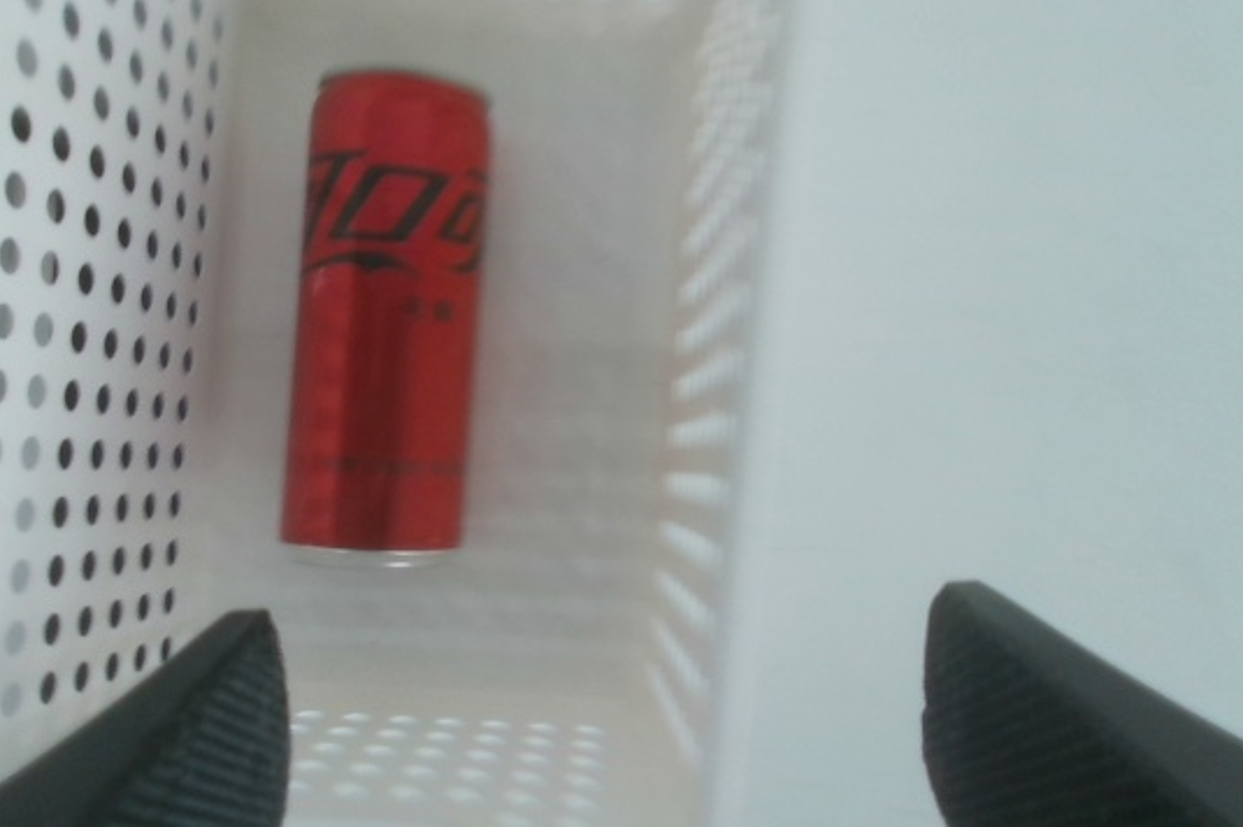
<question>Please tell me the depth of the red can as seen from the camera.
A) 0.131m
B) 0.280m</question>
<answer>B</answer>
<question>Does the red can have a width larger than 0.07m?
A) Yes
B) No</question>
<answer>B</answer>
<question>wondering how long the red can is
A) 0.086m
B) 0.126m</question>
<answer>B</answer>
